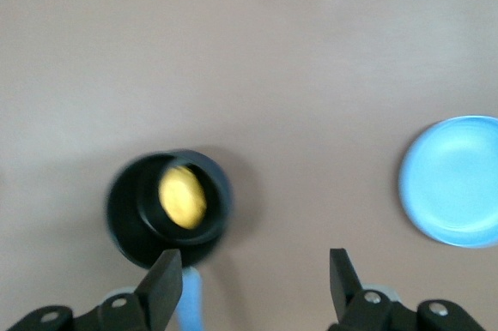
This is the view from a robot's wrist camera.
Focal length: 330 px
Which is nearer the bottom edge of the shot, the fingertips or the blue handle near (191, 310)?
The blue handle near (191, 310)
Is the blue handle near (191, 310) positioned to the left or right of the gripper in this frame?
Left
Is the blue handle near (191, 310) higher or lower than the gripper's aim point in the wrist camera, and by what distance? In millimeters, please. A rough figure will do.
Down 257mm
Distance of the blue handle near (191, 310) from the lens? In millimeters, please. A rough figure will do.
About 530mm
